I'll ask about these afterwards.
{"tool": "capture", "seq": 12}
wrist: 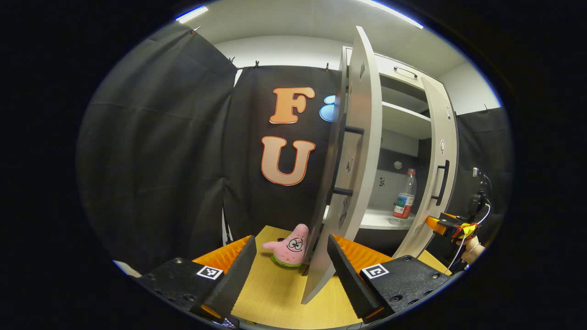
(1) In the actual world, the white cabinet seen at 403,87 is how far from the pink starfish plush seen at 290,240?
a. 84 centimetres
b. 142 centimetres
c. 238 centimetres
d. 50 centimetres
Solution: a.
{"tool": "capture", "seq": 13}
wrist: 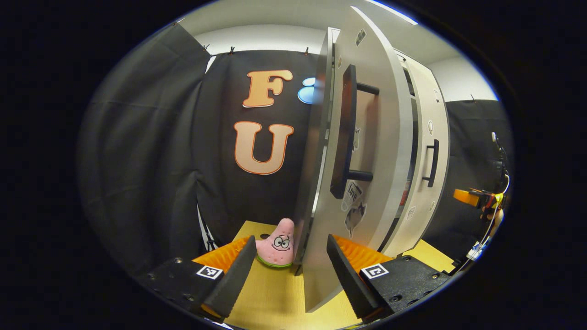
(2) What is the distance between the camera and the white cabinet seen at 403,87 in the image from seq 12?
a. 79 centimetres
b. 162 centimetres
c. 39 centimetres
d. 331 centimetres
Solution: c.
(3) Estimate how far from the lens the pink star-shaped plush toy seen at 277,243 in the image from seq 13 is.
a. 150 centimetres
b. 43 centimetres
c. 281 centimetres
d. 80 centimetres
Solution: b.
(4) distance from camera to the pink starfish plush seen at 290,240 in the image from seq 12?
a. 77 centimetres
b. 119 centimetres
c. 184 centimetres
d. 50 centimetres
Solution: d.
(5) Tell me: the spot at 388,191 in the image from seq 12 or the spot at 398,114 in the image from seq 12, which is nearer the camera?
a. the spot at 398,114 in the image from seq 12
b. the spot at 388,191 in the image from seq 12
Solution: a.
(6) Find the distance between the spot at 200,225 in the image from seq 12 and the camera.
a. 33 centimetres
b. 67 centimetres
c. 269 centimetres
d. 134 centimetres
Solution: b.
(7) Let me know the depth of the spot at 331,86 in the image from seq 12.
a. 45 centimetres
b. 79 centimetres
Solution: b.
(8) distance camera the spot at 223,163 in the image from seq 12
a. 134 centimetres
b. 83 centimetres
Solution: b.
